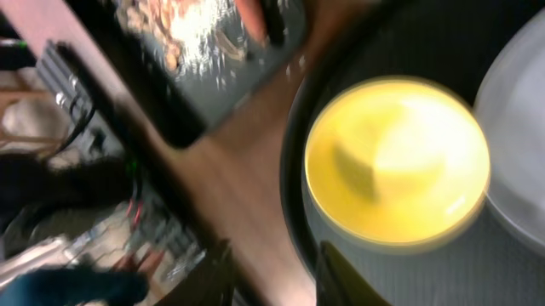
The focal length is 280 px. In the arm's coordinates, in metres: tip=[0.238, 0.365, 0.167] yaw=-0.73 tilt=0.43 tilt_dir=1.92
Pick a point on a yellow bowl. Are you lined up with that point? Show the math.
Yellow bowl: at (398, 158)
Where the gripper would land: (341, 152)
Gap right in the picture ≈ 0.046 m
Gap up in the picture ≈ -0.002 m
Picture right, in the arm's axes = (cos(yaw), sin(yaw)) = (cos(-0.73), sin(-0.73)) = (0.745, -0.667)
Picture up, in the arm's axes = (-sin(yaw), cos(yaw)) = (0.667, 0.745)
Move = gap right · picture right + gap up · picture up = 0.046 · (0.745, -0.667) + (-0.002) · (0.667, 0.745) = (0.033, -0.032) m
New position = tip + move = (0.238, 0.365) + (0.033, -0.032) = (0.271, 0.333) m
Length of the move = √(0.033² + (-0.032)²) = 0.046 m
Lined up (within 0.02 m)? 0.046 ≥ 0.02, so no
